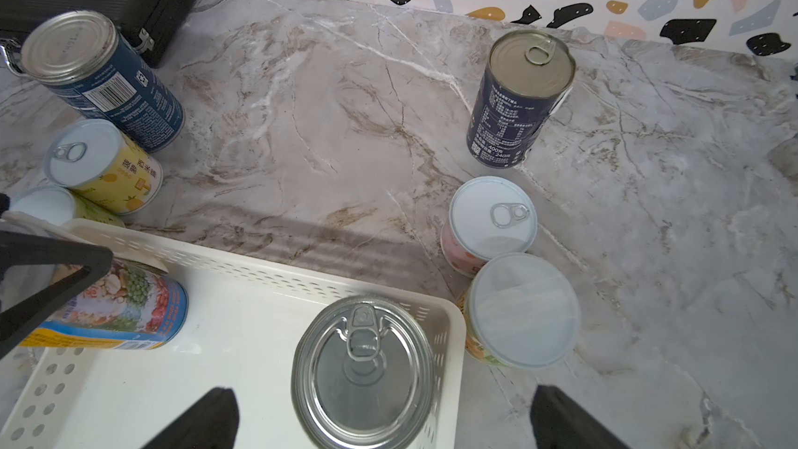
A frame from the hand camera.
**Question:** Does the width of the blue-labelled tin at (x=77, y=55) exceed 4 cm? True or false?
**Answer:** True

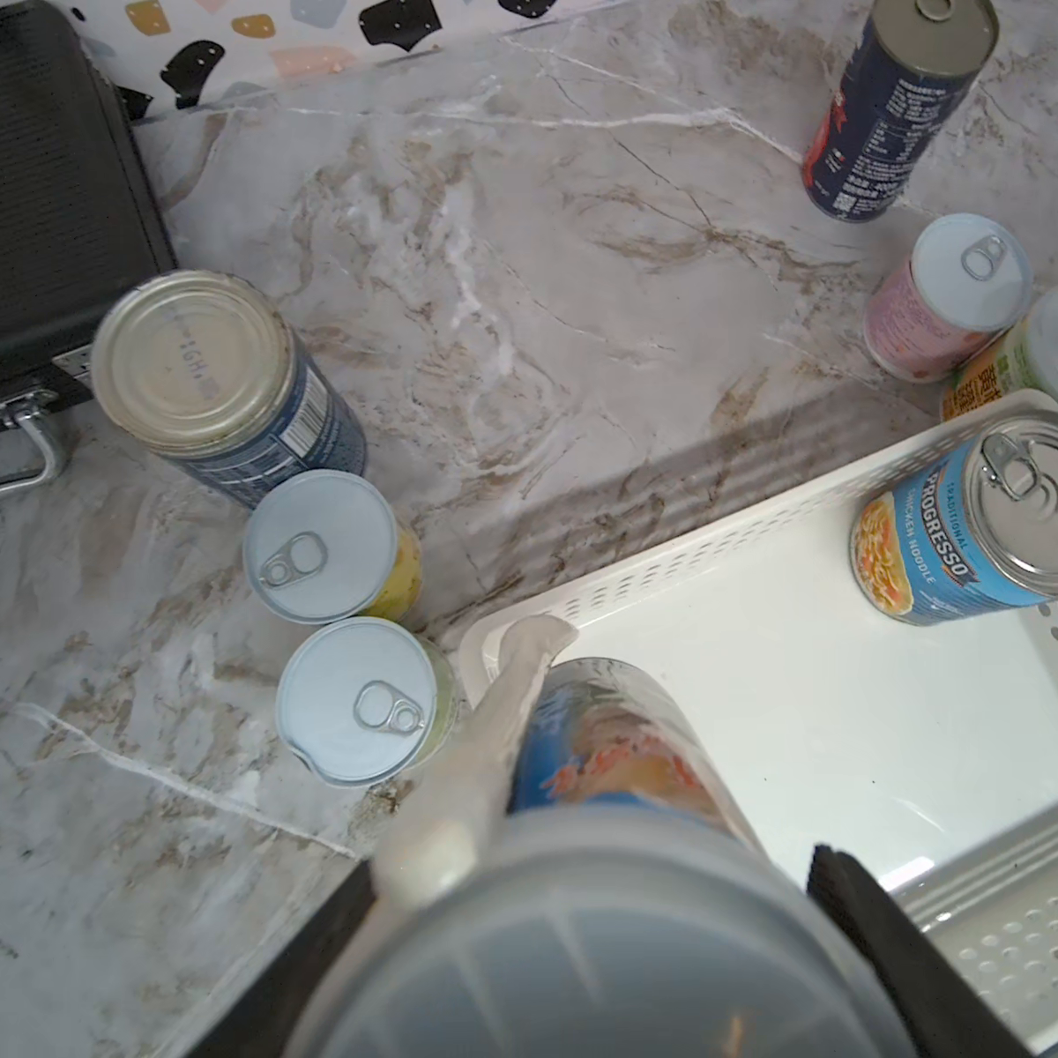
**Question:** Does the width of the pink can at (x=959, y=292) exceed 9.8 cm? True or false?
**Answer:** False

